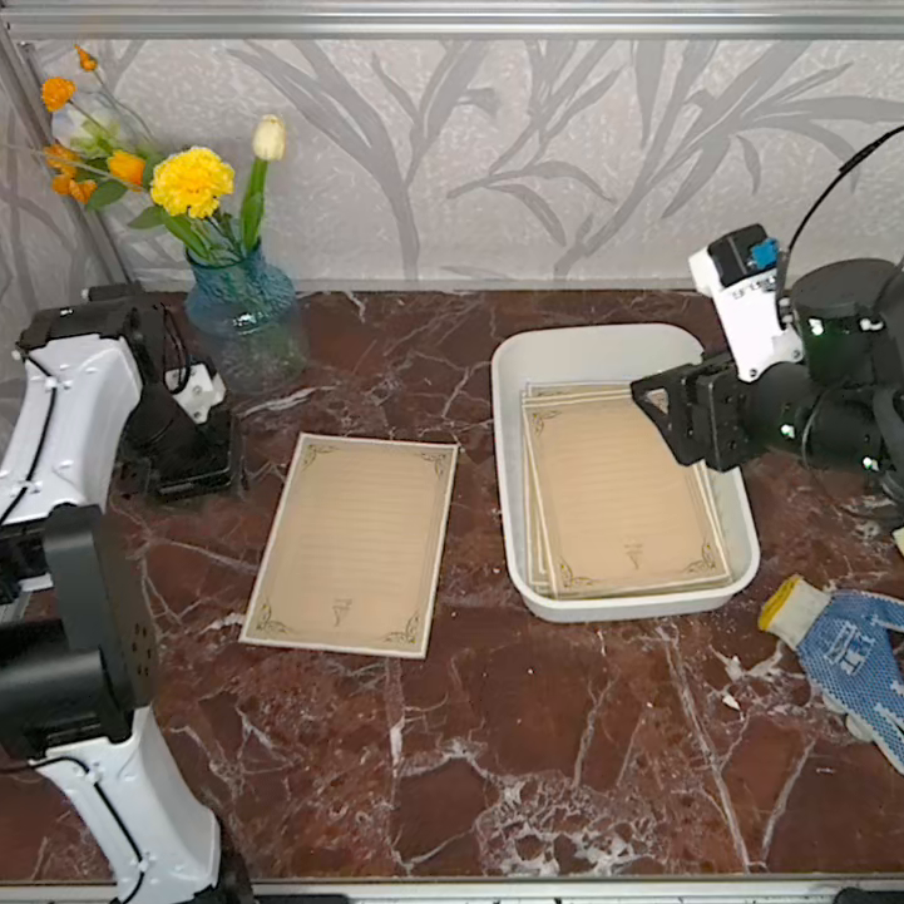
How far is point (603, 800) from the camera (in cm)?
82.7
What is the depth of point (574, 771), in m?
0.844
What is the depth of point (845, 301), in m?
0.475
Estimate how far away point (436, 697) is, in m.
0.889
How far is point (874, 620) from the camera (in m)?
0.925
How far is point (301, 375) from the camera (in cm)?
114.4
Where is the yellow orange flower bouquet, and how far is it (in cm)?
(94, 151), 102.0 cm
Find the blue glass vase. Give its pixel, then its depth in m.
(247, 317), 1.045 m
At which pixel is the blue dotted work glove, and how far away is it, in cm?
(846, 642), 91.6 cm
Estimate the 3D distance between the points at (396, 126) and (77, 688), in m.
0.748
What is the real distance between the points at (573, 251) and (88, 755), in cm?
85.7
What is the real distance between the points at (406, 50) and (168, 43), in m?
0.257
